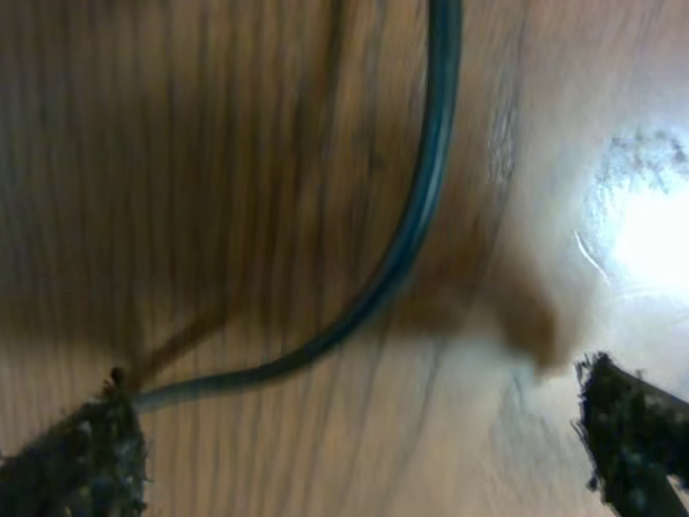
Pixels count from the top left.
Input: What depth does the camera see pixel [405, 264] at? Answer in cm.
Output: Maybe 10.2 cm.
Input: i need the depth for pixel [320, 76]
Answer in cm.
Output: 9.0 cm.
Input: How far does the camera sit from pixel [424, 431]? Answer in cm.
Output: It's 11.9 cm away.
